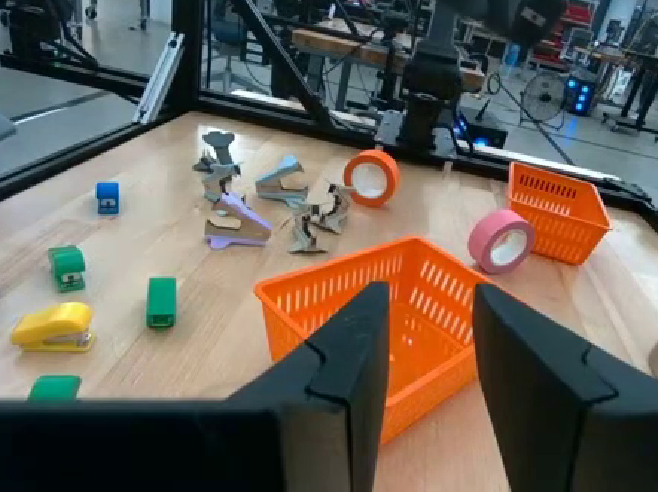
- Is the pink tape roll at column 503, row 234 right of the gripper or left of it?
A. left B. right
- B
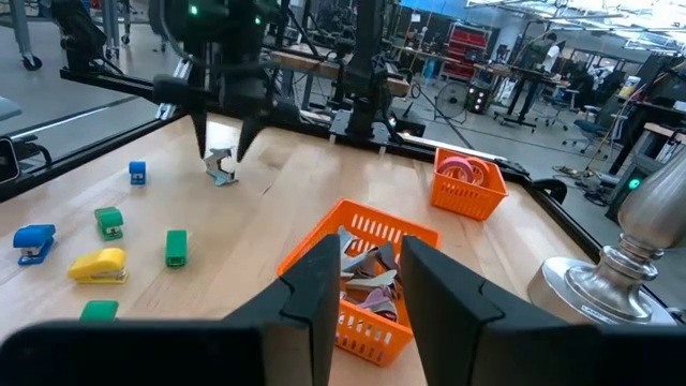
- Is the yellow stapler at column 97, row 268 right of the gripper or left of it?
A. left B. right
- A
